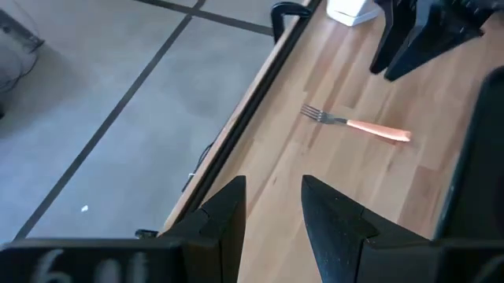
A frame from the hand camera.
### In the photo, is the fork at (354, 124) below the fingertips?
No.

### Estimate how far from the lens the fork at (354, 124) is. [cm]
Approx. 49.2 centimeters.

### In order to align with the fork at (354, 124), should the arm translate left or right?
Right.

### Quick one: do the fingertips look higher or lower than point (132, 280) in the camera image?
Higher.

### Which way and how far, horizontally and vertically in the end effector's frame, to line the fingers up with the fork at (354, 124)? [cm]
18.4 centimeters to the right, 7.8 centimeters down.

